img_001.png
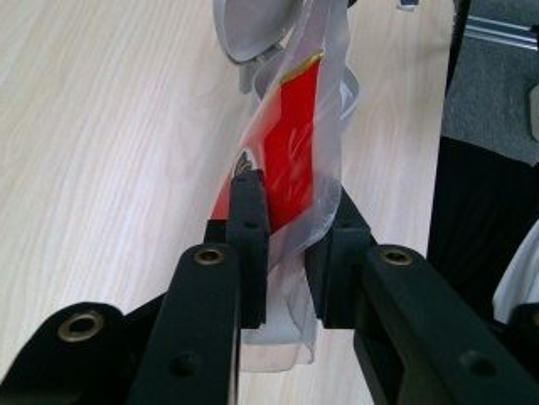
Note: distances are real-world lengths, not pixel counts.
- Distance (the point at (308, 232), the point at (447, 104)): 46 in.
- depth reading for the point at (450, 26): 17 in.
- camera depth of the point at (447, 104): 43 in.
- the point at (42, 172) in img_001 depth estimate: 14 in.
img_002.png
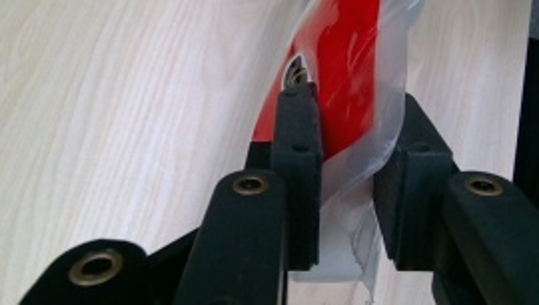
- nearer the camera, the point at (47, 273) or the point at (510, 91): The point at (47, 273).
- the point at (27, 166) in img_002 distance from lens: 14 in.
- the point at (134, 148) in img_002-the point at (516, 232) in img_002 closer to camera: The point at (516, 232) in img_002.
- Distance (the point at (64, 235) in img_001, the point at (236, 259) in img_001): 13 in.
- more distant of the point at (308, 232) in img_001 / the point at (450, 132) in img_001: The point at (450, 132) in img_001.
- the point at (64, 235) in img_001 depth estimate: 14 in.
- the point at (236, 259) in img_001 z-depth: 3 in.
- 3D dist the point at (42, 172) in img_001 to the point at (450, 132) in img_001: 41 in.
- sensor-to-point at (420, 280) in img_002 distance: 12 in.
